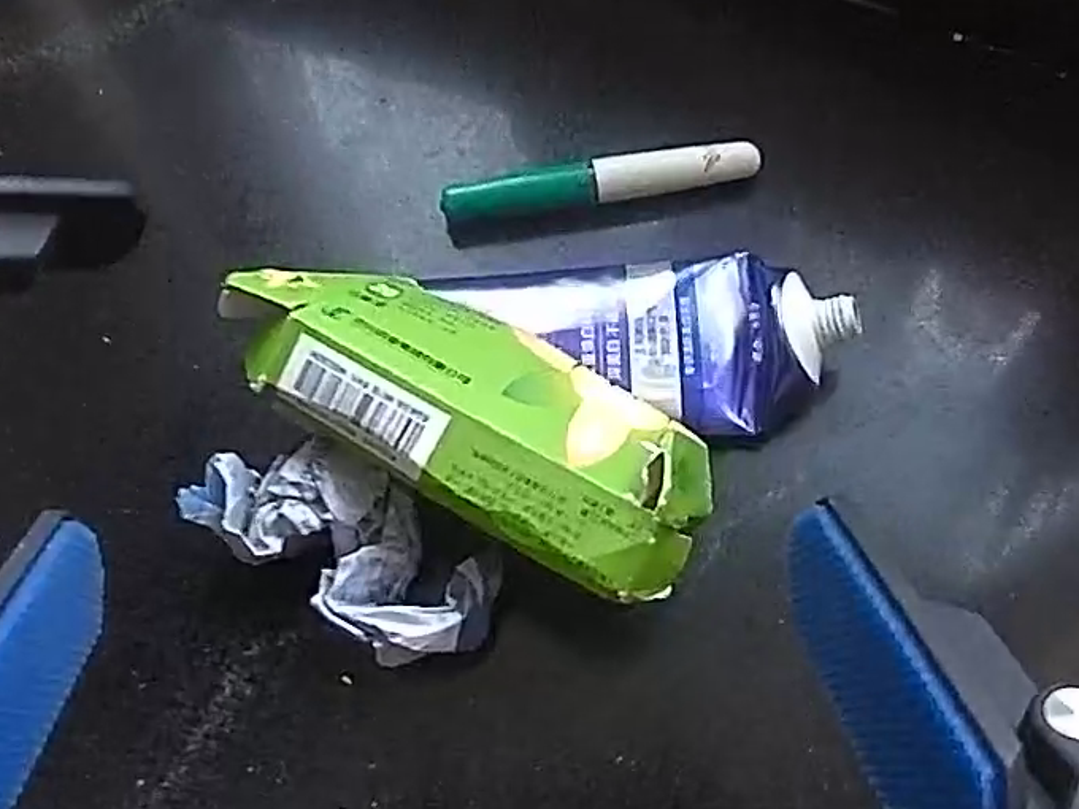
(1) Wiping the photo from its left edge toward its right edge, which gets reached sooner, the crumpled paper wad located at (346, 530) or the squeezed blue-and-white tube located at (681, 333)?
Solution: The crumpled paper wad
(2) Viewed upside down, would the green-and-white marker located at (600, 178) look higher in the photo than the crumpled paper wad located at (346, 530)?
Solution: No
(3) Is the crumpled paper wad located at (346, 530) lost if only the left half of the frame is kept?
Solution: No
